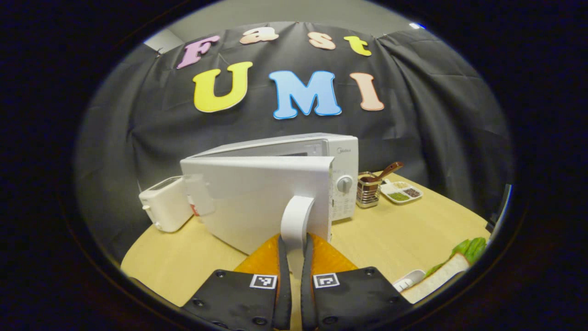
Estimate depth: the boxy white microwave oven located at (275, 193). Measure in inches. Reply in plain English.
I'd estimate 5.7 inches.
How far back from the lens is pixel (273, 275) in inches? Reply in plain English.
It's roughly 2.6 inches from the lens.
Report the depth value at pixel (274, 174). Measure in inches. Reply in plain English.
Around 5.4 inches.
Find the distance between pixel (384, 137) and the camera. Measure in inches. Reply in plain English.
About 29.7 inches.
